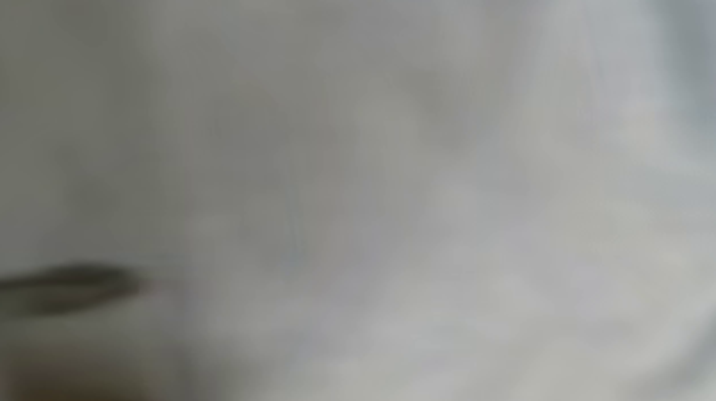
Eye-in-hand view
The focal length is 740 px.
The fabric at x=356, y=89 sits 12.6 cm from the camera.
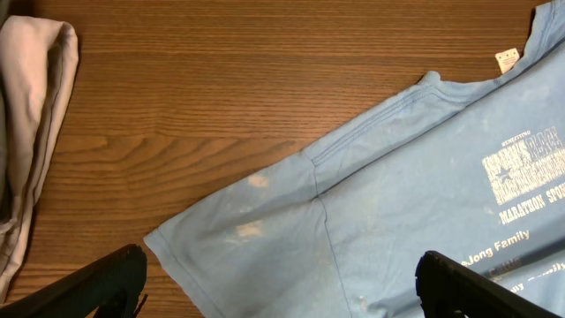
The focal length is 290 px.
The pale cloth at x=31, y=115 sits 24.8 cm from the camera.
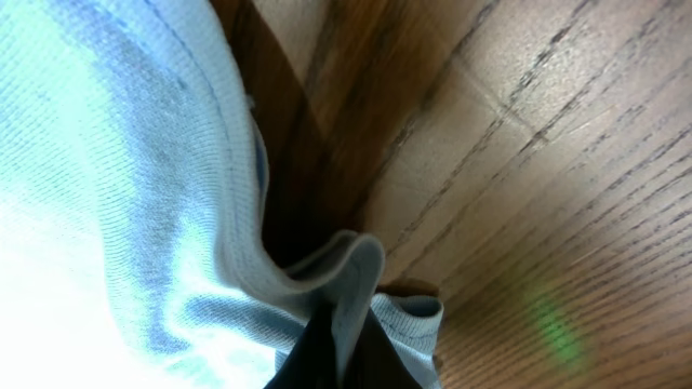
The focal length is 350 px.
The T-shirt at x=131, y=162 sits 6.5 cm from the camera.
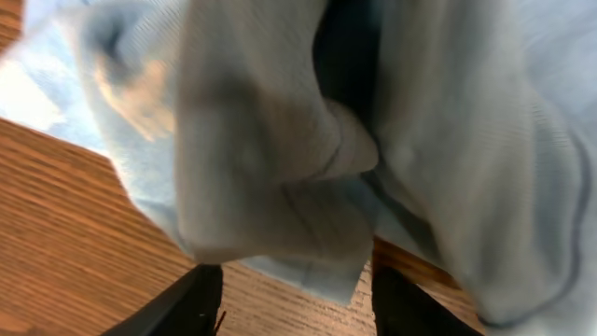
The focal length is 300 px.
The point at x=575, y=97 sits 7.4 cm from the camera.
